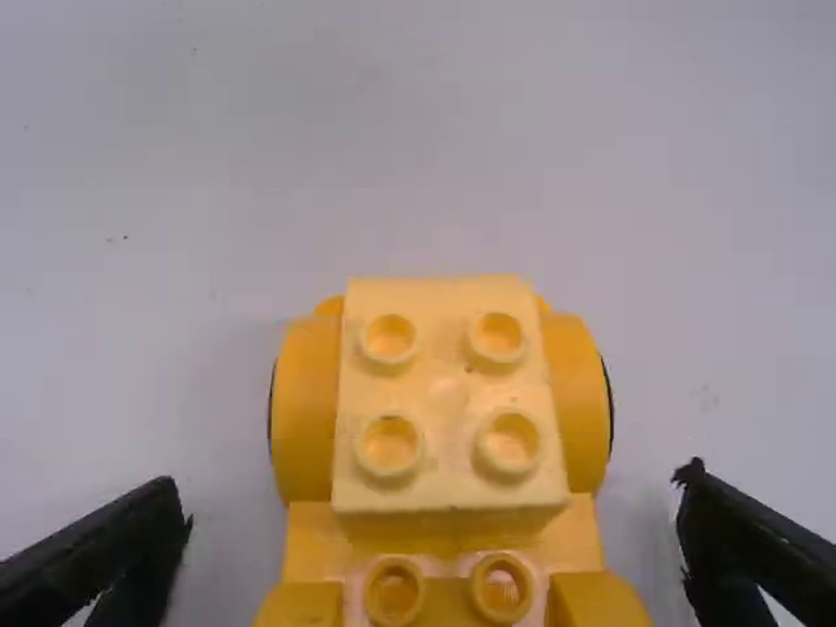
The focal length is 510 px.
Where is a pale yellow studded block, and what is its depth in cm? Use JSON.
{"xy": [448, 447], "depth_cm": 7.2}
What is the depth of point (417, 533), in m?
0.076
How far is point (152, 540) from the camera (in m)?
0.084
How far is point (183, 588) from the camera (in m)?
0.095
